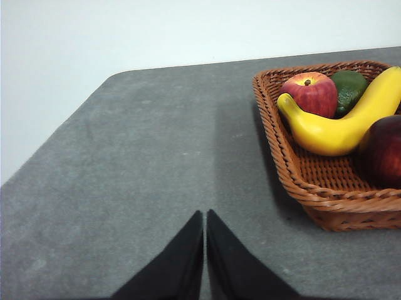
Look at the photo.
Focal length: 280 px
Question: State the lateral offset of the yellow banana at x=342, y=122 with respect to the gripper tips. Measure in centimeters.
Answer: 14.2 cm to the right.

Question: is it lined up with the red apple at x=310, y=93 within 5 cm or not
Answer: No.

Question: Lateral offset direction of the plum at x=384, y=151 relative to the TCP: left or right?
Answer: Right.

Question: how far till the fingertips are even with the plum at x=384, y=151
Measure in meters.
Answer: 0.133 m.

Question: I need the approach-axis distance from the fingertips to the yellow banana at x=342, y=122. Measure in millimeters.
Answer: 187 mm.

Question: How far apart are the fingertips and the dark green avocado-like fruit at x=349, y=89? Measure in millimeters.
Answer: 318 mm.

